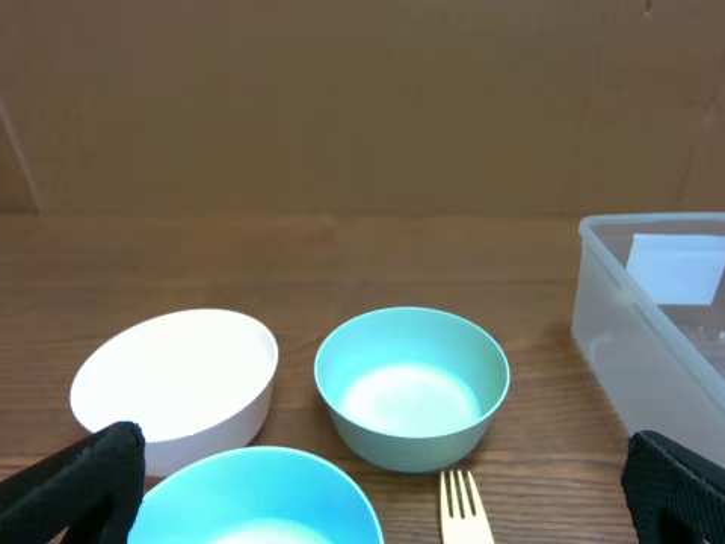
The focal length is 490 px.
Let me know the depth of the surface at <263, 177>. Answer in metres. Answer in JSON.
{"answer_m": 0.596}
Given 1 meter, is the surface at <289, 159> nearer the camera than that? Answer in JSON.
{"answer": true}
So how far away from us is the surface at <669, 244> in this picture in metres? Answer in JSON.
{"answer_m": 0.362}
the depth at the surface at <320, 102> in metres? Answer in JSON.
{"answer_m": 0.549}
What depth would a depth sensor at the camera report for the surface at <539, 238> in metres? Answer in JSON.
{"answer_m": 0.554}
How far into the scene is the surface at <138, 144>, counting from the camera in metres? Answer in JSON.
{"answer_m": 0.582}
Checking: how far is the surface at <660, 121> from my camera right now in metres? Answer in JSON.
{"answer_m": 0.545}
